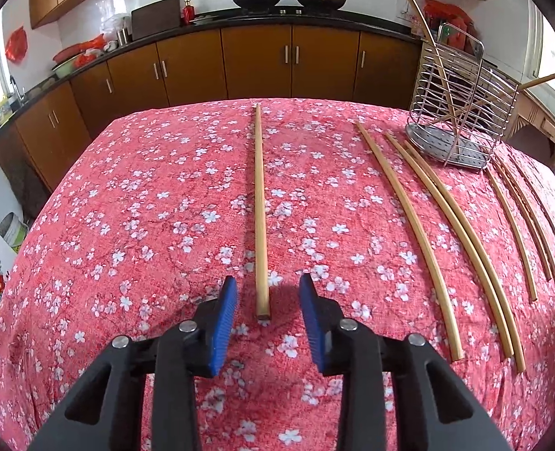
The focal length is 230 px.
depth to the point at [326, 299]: 9.4 cm
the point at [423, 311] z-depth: 11.4 cm
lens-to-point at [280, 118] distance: 25.5 cm
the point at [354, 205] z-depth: 16.7 cm
